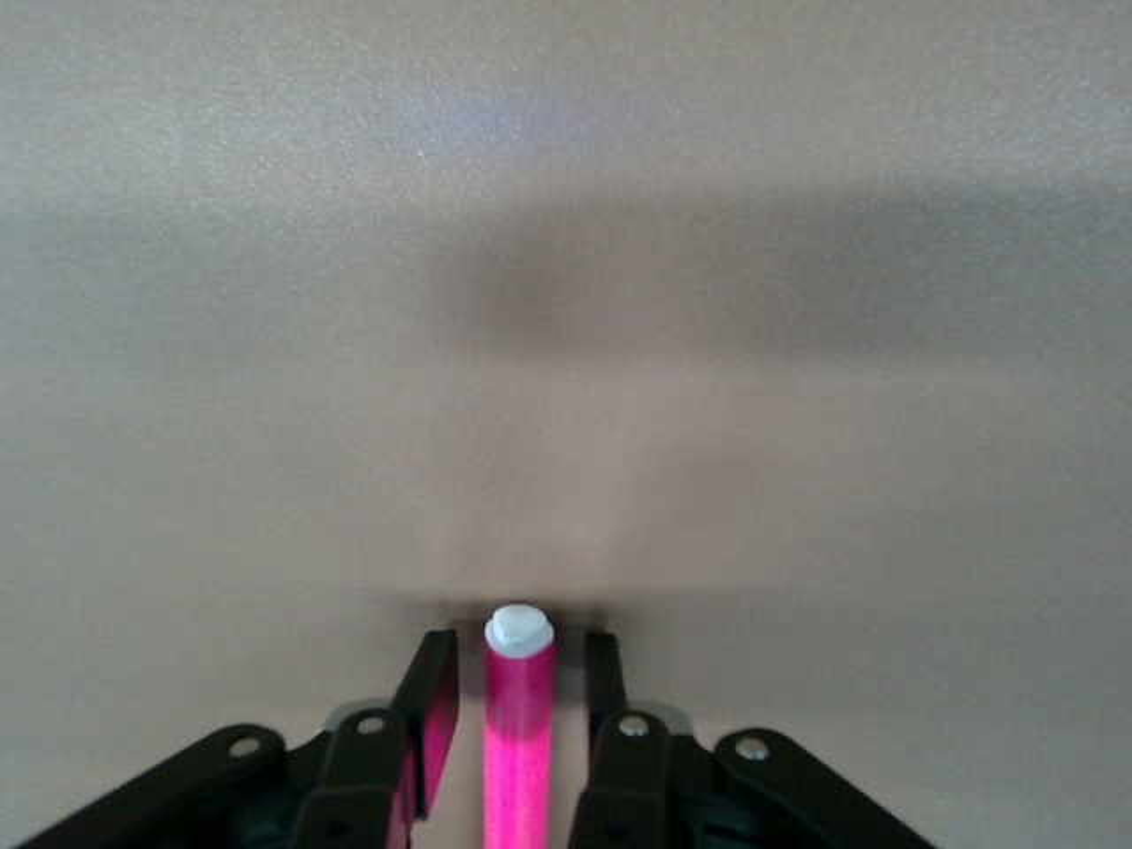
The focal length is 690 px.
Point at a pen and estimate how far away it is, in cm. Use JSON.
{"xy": [520, 726], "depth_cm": 14.1}
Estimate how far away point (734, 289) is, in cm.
13.0
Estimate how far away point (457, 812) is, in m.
0.17
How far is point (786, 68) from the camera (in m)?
0.12
